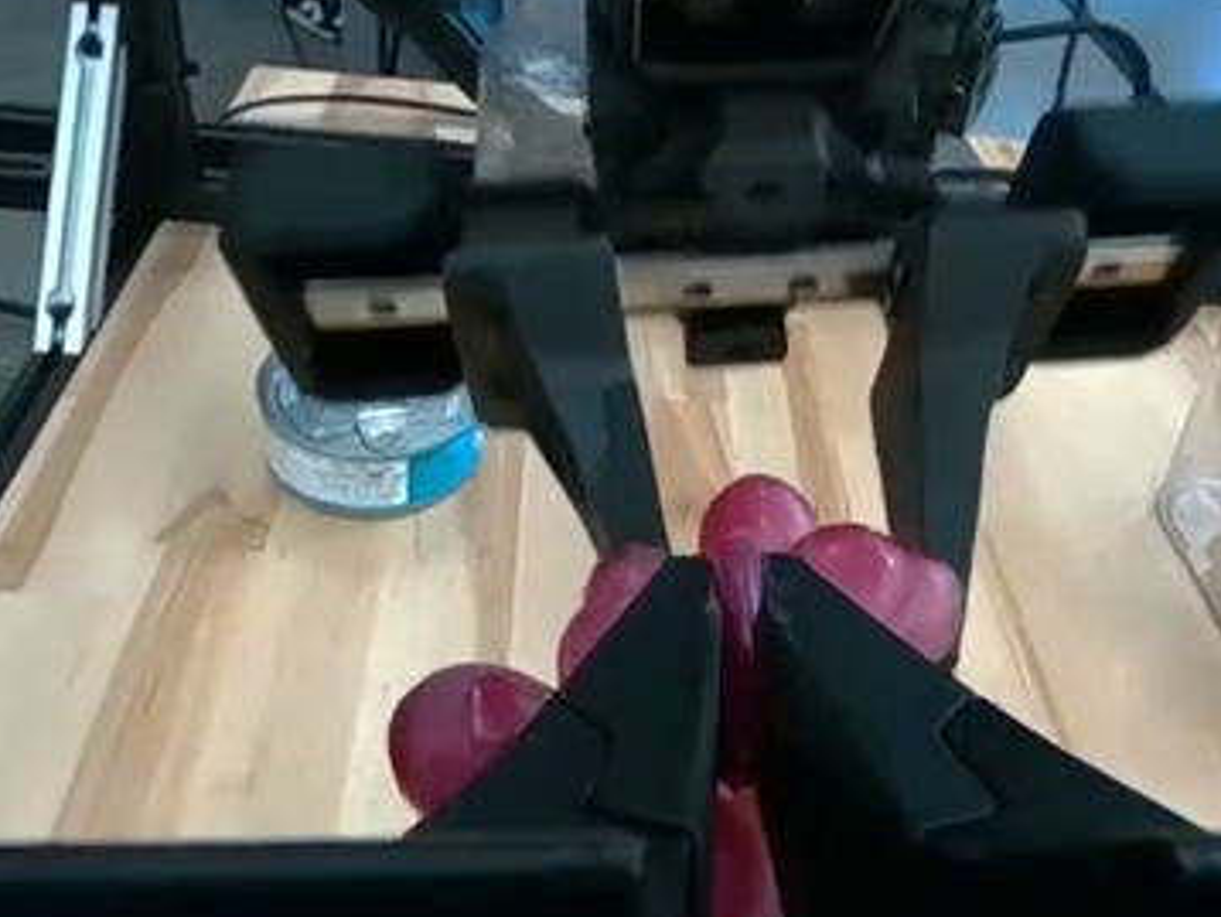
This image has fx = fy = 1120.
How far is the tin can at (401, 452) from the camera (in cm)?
40.2
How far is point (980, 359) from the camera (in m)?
0.187
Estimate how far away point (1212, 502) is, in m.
0.436
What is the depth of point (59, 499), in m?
0.400
